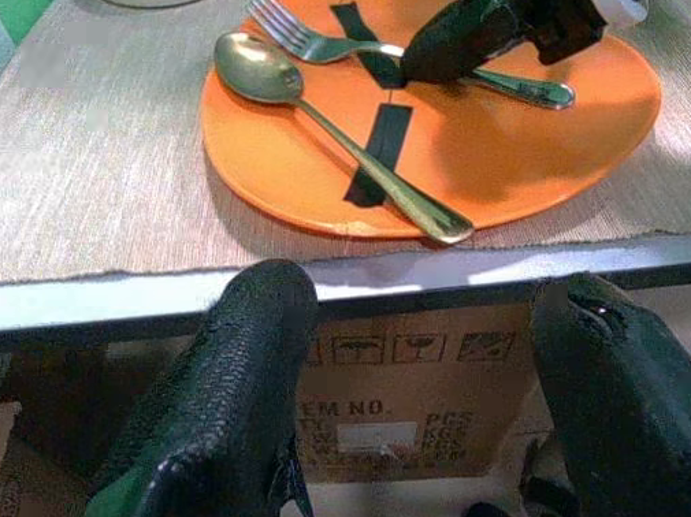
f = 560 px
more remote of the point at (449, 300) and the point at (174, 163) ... the point at (174, 163)
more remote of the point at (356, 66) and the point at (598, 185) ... the point at (356, 66)
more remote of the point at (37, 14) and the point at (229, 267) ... the point at (37, 14)
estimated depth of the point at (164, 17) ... 34.0 cm
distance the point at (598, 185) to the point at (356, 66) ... 14.2 cm
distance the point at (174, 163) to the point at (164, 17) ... 13.2 cm
